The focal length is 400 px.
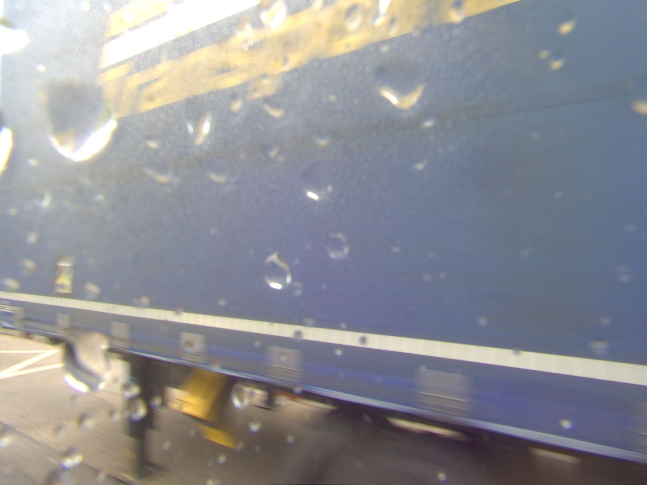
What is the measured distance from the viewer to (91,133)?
230 centimetres

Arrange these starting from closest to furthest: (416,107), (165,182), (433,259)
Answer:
(416,107) < (433,259) < (165,182)

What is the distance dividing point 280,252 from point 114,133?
127 cm

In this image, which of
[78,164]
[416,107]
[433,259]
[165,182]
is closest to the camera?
[416,107]

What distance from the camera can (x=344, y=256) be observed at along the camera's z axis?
4.25ft

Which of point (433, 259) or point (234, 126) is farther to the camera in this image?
point (234, 126)

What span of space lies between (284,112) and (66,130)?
1.72m

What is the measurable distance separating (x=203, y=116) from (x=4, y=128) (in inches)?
83.9

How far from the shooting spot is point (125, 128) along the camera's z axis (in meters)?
2.14

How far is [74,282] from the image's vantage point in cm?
230

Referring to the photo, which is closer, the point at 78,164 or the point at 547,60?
the point at 547,60

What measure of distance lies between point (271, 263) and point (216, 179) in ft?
1.32

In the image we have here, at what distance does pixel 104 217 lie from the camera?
7.21ft

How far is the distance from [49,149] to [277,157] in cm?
189

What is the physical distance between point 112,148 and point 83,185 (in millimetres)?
332

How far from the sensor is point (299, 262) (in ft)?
4.71

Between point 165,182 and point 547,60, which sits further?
point 165,182

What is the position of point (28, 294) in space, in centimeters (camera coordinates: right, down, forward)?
(-198, 34, 259)

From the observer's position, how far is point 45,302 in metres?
2.39

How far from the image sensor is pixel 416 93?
1178 mm

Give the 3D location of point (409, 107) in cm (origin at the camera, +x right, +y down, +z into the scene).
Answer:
(25, -39, 120)

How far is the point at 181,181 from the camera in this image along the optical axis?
191 centimetres

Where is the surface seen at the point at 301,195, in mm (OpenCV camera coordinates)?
(-81, -163, 1425)
